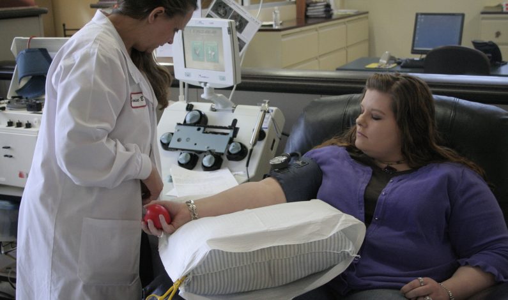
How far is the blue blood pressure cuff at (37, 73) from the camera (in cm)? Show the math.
Endpoints: (34, 48), (34, 98)
Physical size ≈ 21.9 cm
Size in pixels = 98 − 48 = 50 px
Focal length ≈ 540 px
Distance from the camera = focal length × physical size / size in pixels = 540 × 21.9 / 50 = 236.5 cm
